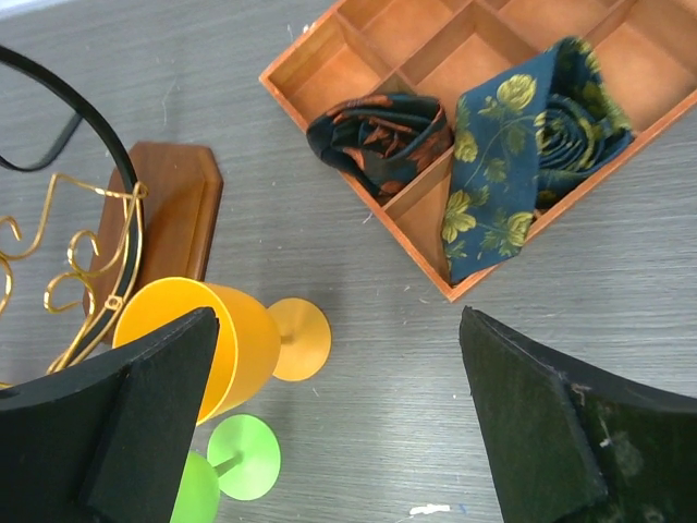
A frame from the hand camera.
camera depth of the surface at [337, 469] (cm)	36.6
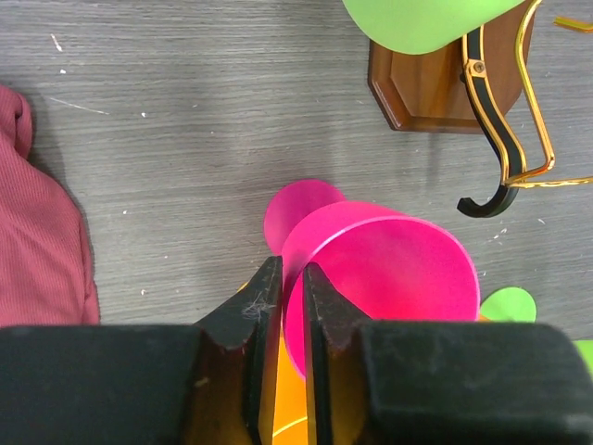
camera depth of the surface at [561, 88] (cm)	32.6
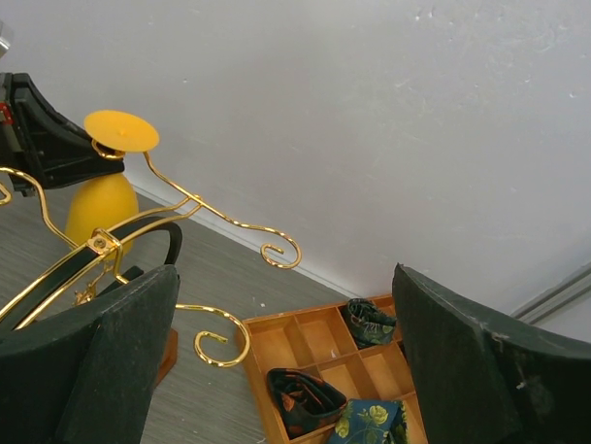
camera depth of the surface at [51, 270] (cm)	24.5
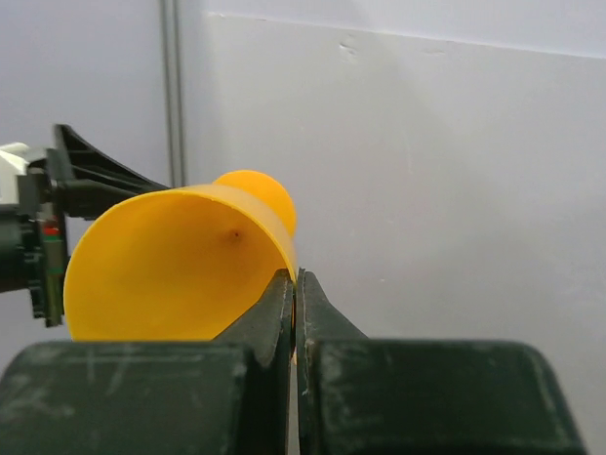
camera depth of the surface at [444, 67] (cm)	46.5
